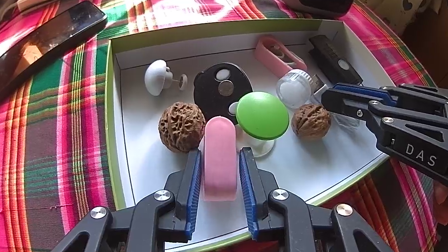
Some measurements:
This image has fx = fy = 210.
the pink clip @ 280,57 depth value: 177 millimetres
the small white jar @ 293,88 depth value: 151 millimetres
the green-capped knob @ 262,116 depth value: 121 millimetres
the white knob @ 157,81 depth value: 141 millimetres
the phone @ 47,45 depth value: 162 millimetres
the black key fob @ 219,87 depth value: 143 millimetres
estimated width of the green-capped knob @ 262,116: 33 millimetres
